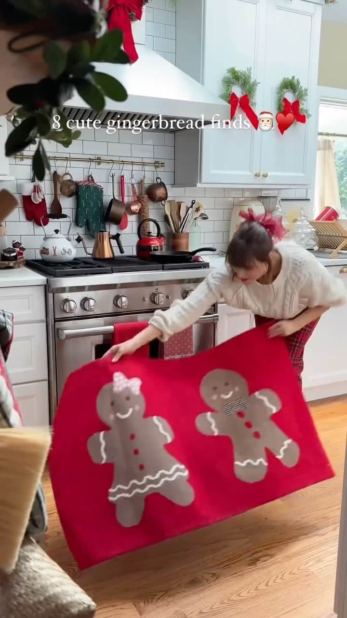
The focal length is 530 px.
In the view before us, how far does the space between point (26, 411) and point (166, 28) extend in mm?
2419

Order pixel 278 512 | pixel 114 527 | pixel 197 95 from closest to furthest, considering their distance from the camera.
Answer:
pixel 114 527, pixel 278 512, pixel 197 95

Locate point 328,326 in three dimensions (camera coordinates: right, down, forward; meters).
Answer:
(1.01, 0.11, 3.46)

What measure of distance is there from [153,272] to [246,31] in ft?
5.11

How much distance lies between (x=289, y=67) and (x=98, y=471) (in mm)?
2700

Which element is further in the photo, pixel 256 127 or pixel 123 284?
pixel 256 127

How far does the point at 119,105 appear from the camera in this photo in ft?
8.38

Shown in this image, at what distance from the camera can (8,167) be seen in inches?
105

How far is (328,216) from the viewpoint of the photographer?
147 inches

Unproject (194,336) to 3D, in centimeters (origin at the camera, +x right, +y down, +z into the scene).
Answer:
(11, 15, 290)

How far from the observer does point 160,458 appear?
185 cm

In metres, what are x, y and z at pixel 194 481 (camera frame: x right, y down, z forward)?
(0.08, 0.62, 1.92)

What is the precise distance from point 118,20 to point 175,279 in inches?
52.8

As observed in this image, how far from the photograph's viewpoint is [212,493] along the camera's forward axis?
1.95 metres

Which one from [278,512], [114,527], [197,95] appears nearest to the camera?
[114,527]

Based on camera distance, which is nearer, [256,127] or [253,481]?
[253,481]

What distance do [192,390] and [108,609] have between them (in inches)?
31.0

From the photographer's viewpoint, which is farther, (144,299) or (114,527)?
(144,299)

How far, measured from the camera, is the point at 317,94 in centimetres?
349

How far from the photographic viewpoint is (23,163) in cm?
297

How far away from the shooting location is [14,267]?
2770 millimetres

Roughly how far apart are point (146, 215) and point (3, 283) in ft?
3.80

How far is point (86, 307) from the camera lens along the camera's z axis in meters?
2.57
